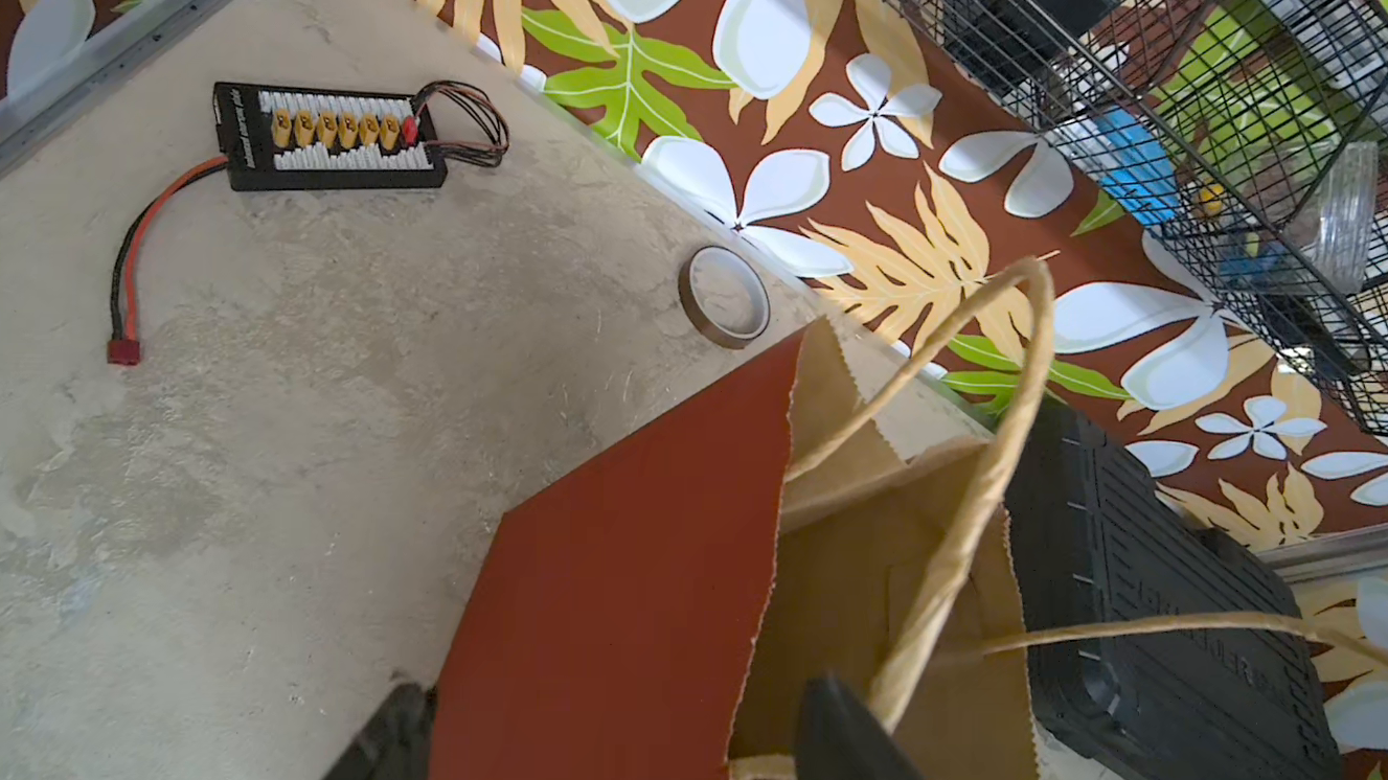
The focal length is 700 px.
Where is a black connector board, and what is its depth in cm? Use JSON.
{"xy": [298, 136], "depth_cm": 45.7}
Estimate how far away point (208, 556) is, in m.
0.349
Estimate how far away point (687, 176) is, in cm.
67.3
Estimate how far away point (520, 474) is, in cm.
45.1
